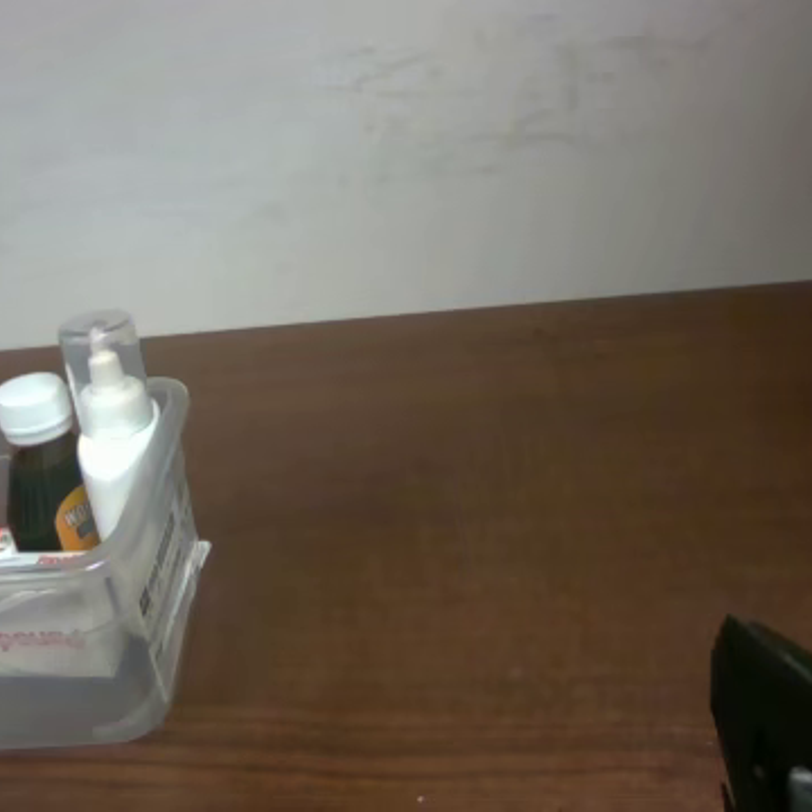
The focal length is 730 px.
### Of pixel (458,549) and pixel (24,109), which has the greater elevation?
Pixel (24,109)

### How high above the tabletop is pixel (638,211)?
68 mm

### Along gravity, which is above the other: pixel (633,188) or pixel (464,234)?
Pixel (633,188)

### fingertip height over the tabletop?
172 mm

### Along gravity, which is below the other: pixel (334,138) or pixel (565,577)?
Pixel (565,577)

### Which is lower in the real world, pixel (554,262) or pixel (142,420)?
Pixel (554,262)

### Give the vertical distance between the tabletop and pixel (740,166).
95 mm

